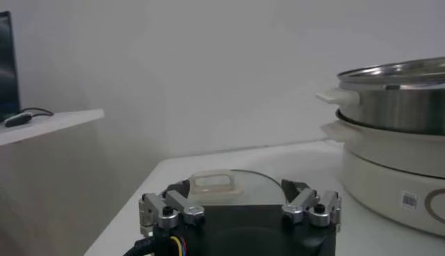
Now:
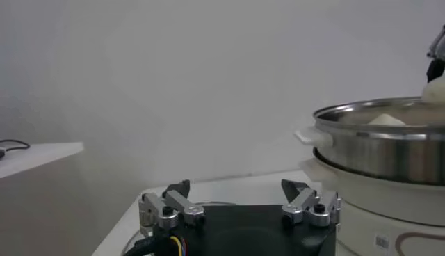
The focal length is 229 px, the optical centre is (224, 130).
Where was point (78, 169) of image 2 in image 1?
[98, 140]
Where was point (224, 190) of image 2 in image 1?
[241, 160]
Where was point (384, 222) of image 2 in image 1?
[413, 179]
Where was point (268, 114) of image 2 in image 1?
[285, 84]
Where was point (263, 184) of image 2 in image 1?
[280, 154]
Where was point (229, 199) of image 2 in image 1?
[246, 168]
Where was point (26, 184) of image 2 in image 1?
[51, 154]
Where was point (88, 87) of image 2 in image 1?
[104, 58]
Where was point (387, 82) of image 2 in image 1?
[416, 47]
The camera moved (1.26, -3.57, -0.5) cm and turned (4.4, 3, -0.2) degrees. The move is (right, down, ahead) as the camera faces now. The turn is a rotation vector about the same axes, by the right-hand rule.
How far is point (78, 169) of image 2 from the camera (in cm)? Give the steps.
In image 1: (98, 140)
Lens distortion: small
Without the rotation = (98, 140) rotated by (-4.4, -3, 0.2) degrees = (81, 158)
Disparity in y = 158 - 169 = -11 px
Pixels from centre = 158 - 130 = 28 px
Depth = (focal length * move down - pixels from centre * move ahead) / disparity = (229 * (-3.57) - 28 * (-0.5)) / (-11) = (-817.53 - (-14)) / (-11) = -803.53 / (-11) = 73.0 cm
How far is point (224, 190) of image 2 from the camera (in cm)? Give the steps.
In image 1: (241, 160)
Lens distortion: small
Without the rotation = (241, 160) rotated by (-4.4, -3, 0.2) degrees = (229, 178)
Disparity in y = 178 - 190 = -12 px
Pixels from centre = 178 - 130 = 48 px
Depth = (focal length * move down - pixels from centre * move ahead) / disparity = (229 * (-3.57) - 48 * (-0.5)) / (-12) = (-817.53 - (-24)) / (-12) = -793.53 / (-12) = 66.1 cm
